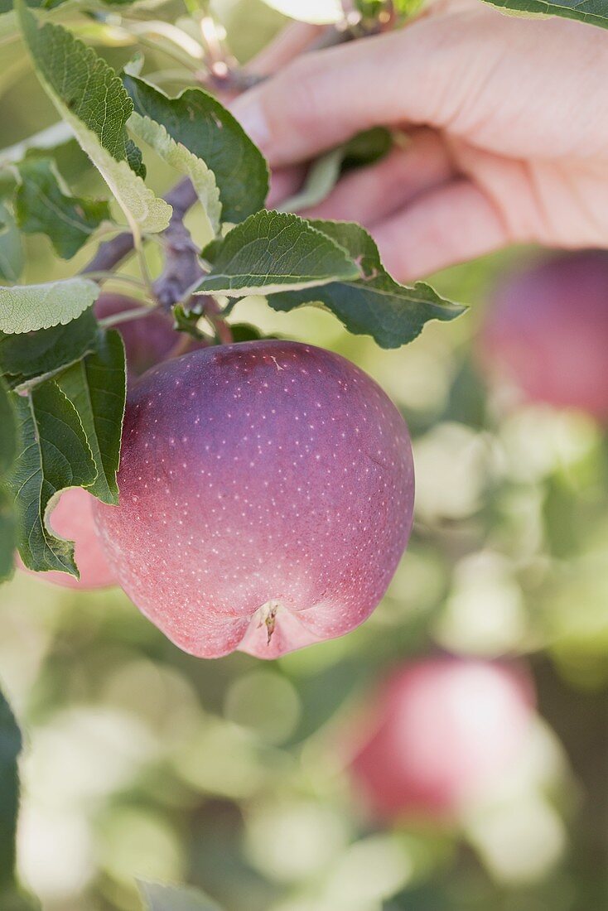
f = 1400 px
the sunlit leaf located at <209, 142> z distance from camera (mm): 337
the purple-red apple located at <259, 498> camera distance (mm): 315
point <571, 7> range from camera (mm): 312
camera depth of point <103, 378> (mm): 325
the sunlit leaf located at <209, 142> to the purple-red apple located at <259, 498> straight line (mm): 89
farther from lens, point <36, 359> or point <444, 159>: point <444, 159>
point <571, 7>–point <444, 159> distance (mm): 179
